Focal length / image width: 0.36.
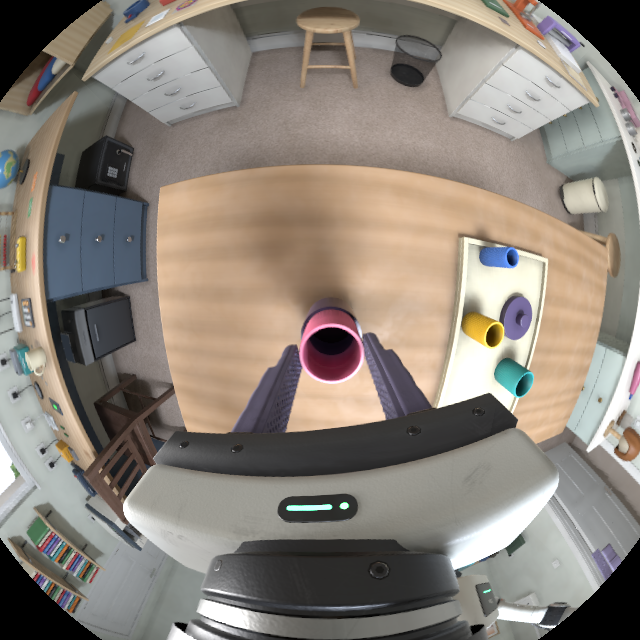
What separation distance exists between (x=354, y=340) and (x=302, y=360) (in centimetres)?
7.1

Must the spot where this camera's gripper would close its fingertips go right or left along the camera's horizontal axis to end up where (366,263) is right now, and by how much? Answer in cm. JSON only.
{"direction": "right", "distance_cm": 5.1}

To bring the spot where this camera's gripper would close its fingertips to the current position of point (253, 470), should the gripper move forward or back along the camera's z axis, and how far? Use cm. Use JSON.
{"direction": "back", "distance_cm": 14.9}

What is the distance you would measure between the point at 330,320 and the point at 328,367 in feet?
0.187

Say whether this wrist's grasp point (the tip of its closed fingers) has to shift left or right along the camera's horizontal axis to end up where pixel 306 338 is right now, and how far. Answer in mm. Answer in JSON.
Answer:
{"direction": "left", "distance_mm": 22}

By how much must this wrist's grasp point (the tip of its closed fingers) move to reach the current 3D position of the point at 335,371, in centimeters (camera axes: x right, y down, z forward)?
(0.5, 2.2, 1.6)

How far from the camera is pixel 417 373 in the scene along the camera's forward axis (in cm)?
33.1

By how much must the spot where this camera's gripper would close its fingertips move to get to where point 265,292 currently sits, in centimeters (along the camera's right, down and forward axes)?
(-8.5, -6.6, 10.4)

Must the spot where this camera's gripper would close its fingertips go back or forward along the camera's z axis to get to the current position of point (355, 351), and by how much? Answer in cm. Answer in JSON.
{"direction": "forward", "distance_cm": 2.1}

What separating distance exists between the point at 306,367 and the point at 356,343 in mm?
59

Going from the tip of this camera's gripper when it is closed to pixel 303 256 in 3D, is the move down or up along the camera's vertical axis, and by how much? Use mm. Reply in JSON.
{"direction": "up", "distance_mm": 111}

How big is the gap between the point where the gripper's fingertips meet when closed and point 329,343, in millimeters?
112

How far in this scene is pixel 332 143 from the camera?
3.165 ft

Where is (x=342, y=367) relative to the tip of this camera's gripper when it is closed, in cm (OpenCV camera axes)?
(1.2, 1.9, 2.0)

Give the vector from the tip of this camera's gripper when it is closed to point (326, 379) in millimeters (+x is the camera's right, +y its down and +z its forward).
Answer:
(-5, 26, 1)

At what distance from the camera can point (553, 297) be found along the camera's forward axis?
0.942 ft

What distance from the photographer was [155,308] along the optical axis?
3.997 feet

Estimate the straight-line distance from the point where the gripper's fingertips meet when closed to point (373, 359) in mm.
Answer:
64

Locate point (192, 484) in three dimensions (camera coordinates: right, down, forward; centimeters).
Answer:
(-3.8, 4.9, 5.0)

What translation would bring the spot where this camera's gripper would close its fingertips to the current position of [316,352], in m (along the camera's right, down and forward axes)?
(-0.014, 0.008, 0.050)
